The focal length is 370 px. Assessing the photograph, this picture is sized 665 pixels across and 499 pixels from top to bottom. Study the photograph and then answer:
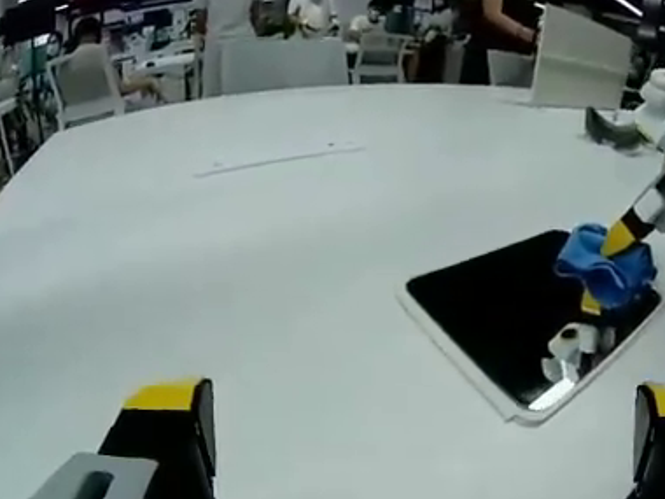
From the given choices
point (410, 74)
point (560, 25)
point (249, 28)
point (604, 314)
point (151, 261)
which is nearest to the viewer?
point (604, 314)

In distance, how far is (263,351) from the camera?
271 millimetres

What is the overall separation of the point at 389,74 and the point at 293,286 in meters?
3.450

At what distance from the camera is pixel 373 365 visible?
0.835 feet

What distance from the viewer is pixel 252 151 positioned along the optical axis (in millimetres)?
638

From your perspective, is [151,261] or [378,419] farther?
[151,261]

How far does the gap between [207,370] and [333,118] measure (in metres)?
0.689

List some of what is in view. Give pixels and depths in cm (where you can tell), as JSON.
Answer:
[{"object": "dark rectangular mirror", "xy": [518, 312]}, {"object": "white table", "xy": [282, 298], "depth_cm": 32.0}, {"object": "blue cleaning cloth", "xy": [602, 260], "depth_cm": 29.3}]

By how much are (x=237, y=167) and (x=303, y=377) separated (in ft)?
1.384

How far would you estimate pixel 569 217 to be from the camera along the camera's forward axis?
42.1cm

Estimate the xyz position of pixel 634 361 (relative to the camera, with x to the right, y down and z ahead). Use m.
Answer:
(0.241, 0.097, 0.219)

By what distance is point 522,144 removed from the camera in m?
0.690

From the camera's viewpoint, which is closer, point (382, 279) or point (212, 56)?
point (382, 279)

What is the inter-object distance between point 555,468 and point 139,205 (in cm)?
56.2

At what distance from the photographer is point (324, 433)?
0.211 m

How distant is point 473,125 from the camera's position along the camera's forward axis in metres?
0.801

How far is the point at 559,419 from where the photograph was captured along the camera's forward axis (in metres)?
0.195

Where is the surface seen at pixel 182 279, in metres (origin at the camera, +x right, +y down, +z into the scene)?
(-0.150, 0.029, 0.347)
